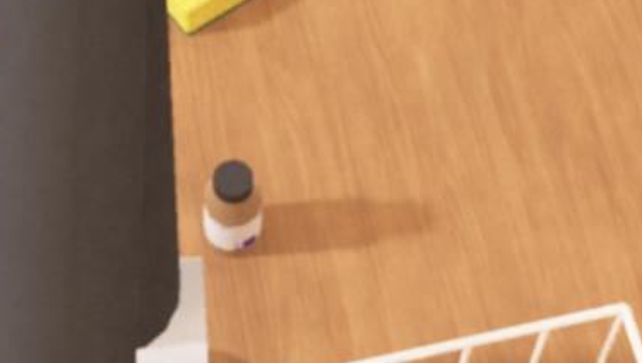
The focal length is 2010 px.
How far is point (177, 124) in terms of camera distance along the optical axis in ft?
5.246

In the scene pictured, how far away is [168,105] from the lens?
1.125m

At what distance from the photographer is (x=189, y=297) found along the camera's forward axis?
4.219 feet

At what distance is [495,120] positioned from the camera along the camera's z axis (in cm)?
161.3
